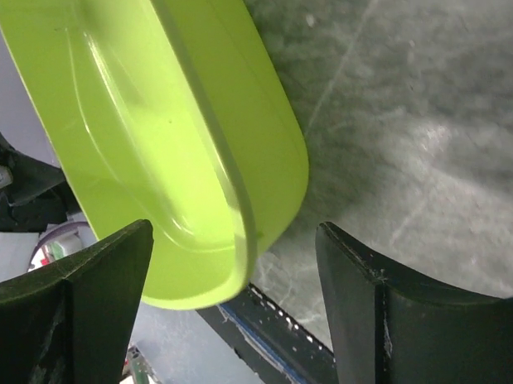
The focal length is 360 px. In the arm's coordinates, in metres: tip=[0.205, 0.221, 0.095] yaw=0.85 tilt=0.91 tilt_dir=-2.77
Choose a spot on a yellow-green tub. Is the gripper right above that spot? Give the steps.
Yellow-green tub: at (144, 65)
Where the gripper would land: (247, 221)
Offset right in the picture ≈ -0.225 m
Offset up in the picture ≈ 0.026 m
Picture right, in the arm's axes = (cos(yaw), sin(yaw)) = (cos(0.85), sin(0.85)) = (0.660, 0.751)
Picture up, in the arm's axes = (-sin(yaw), cos(yaw)) = (-0.751, 0.660)
Move = offset right × picture right + offset up × picture up = -0.225 × (0.660, 0.751) + 0.026 × (-0.751, 0.660) = (-0.168, -0.152) m
Goal = tip + move = (0.205, 0.221) + (-0.168, -0.152) = (0.037, 0.069) m
Length of the move = √((-0.168)² + (-0.152)²) = 0.227 m
Lined up (within 0.02 m)? 0.227 ≥ 0.02, so no
